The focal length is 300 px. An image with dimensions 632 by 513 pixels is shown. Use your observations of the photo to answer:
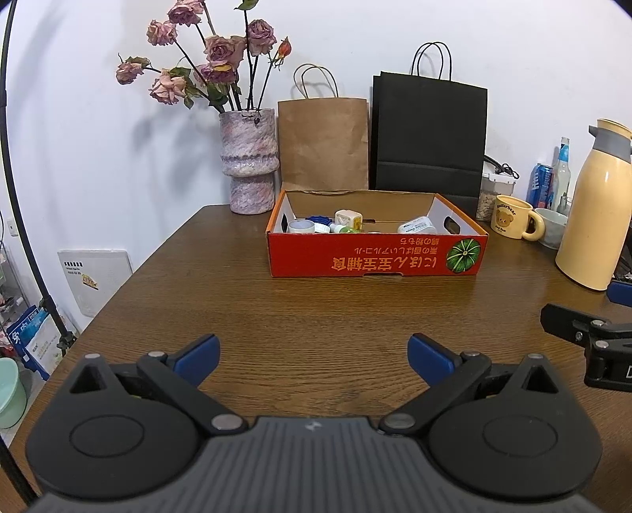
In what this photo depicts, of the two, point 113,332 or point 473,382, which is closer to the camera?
point 473,382

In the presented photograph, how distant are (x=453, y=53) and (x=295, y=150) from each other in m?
0.49

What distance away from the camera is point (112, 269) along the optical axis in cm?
89.7

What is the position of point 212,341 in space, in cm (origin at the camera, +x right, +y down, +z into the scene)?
(-4.7, 3.6, 12.6)

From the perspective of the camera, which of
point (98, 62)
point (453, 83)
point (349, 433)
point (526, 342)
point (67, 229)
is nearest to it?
point (349, 433)

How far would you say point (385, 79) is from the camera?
0.52 metres

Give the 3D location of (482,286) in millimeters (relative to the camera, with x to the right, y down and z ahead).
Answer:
(258, 35, 400)

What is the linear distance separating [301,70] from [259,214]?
1.212 ft

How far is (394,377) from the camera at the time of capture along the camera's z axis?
0.26 metres

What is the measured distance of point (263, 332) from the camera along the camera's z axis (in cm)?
32.7

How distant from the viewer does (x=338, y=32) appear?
54.7 centimetres

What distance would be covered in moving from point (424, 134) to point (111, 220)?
0.96 meters

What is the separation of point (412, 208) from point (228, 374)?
50.5cm

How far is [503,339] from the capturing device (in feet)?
0.97

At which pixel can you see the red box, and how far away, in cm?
(375,259), 41.1 cm

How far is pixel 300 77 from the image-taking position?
23.99 inches

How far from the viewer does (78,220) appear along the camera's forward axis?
2.676 feet

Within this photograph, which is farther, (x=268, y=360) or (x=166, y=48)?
(x=166, y=48)
